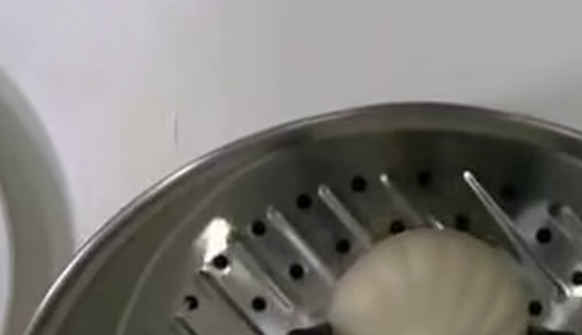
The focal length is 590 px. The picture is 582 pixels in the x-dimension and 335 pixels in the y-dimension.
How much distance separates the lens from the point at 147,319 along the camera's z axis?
26.9 cm

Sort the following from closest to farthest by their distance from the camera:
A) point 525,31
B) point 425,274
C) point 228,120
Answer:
point 425,274 < point 525,31 < point 228,120

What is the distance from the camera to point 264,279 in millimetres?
264

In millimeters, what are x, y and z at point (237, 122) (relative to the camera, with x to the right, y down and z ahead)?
(-33, -29, 409)

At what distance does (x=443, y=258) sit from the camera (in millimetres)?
219

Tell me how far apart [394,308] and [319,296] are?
0.052 metres

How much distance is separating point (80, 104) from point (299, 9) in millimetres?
160

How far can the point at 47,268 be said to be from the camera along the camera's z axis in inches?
17.54

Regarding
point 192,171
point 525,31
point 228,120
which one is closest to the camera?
point 192,171

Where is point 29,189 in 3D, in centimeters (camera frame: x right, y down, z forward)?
(-17.4, 1.6, 44.2)

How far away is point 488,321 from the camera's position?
0.206 m

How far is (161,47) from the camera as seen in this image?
414 millimetres

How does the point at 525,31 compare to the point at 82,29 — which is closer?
the point at 525,31

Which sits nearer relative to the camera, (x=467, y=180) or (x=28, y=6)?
(x=467, y=180)

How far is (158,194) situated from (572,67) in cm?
28.9

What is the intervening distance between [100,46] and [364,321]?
0.288m

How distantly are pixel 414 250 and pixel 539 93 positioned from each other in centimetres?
20.0

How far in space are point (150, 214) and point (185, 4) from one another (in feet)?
0.806

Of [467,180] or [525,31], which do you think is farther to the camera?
[525,31]

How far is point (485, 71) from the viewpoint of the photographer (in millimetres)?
373

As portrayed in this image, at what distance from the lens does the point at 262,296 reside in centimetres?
26.5

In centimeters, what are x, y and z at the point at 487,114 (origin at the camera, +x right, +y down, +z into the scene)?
(5.8, -1.6, 17.0)

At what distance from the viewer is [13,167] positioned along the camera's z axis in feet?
1.453
